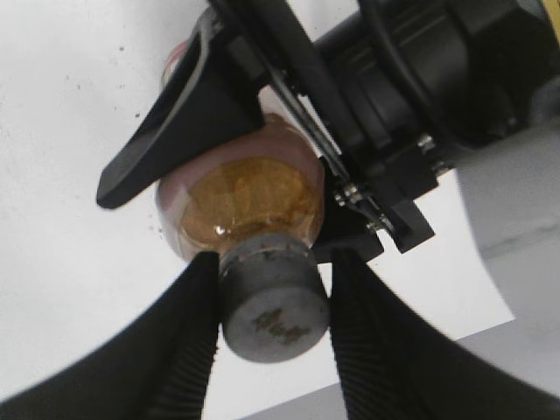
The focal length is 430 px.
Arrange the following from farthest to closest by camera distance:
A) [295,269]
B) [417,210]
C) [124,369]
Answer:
[417,210] > [295,269] > [124,369]

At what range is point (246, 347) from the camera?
11.3 centimetres

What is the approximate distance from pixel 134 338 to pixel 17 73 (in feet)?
0.819

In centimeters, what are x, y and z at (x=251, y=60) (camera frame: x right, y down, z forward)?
(-0.9, -4.1, 13.3)

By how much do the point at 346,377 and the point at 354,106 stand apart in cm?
7.5

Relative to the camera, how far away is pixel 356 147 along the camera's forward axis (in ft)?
0.434

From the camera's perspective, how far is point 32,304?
0.354 metres

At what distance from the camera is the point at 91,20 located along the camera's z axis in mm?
258

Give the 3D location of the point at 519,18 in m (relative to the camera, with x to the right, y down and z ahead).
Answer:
(0.064, -0.047, 0.117)

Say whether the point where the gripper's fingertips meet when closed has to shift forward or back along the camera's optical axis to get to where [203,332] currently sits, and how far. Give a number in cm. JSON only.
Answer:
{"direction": "back", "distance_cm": 2.4}

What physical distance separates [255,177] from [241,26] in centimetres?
4.6

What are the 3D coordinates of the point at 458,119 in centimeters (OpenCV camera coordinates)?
(5.2, -2.2, 12.8)

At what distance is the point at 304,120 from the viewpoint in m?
0.158

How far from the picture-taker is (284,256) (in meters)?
0.115

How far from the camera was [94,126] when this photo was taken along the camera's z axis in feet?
0.955

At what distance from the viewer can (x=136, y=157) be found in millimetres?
149

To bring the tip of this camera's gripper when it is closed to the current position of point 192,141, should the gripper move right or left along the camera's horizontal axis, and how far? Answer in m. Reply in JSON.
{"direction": "left", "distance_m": 0.027}

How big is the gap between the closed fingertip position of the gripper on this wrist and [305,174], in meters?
0.044

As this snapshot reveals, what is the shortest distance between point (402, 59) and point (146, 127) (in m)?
0.097

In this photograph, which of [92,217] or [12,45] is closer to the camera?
[12,45]

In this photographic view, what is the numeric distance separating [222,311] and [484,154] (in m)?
0.094

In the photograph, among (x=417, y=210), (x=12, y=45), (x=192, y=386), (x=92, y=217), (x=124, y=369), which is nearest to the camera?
(x=124, y=369)

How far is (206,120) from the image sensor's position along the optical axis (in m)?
0.130

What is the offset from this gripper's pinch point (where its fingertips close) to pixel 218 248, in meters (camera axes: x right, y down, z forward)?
(-0.019, -0.008, 0.017)

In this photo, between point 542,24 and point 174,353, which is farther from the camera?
point 542,24

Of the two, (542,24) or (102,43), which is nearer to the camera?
(542,24)

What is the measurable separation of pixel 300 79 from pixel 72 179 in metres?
0.239
